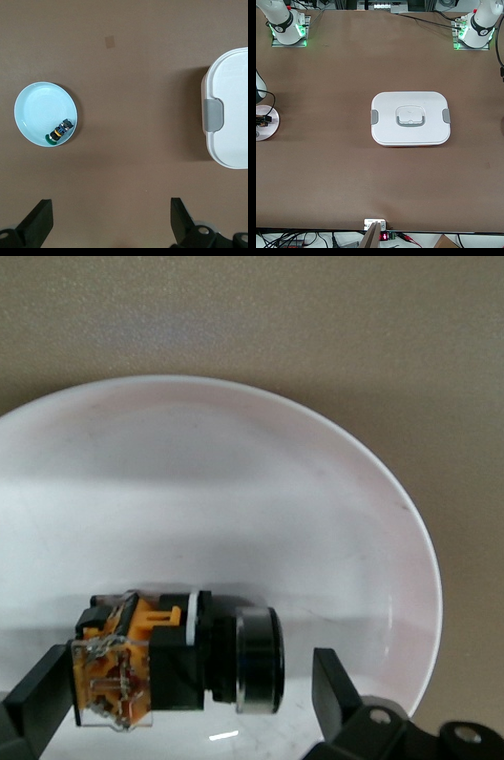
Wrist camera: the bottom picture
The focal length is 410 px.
The distance from the fingertips to the orange switch @ <174, 660> is 1.7 inches.
